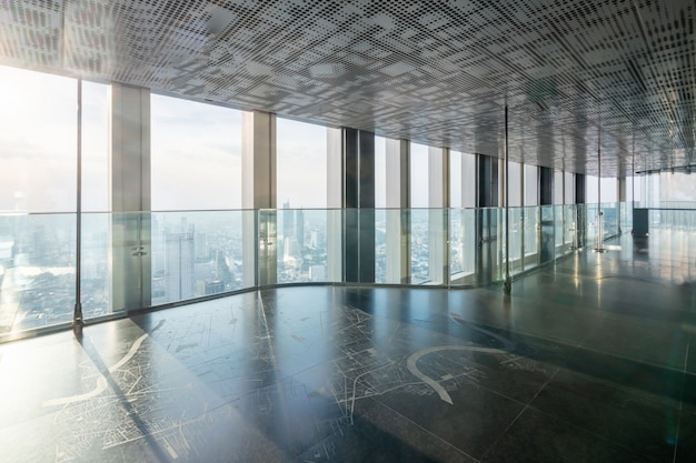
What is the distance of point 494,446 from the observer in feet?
6.64

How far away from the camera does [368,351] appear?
3.42 m

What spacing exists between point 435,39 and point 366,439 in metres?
3.43

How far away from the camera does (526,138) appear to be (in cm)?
848

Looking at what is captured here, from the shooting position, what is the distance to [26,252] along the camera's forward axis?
13.4 feet

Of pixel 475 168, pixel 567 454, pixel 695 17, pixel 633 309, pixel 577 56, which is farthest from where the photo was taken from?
pixel 475 168

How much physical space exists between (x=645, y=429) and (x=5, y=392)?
4546 millimetres

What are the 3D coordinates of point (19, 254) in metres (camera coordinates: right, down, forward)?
(-3.71, 0.26, 4.02)

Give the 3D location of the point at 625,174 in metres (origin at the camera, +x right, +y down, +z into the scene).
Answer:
(14.47, -2.96, 18.56)

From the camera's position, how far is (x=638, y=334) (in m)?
3.80

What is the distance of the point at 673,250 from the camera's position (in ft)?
33.6

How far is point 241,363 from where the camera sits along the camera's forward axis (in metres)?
3.18

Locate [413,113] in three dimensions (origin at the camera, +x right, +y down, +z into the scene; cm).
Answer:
(115, -207, 627)

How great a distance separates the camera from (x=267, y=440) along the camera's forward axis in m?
2.12

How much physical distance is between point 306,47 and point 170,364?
3.30 metres

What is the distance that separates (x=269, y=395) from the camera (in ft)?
8.62

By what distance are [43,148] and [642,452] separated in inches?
267

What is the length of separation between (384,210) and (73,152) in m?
4.88

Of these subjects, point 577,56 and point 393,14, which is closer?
point 393,14

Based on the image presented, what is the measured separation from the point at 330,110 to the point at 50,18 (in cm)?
377

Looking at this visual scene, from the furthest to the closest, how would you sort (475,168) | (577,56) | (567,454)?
(475,168) → (577,56) → (567,454)

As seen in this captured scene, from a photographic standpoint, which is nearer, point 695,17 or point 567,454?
point 567,454

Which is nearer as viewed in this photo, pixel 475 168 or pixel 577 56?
pixel 577 56
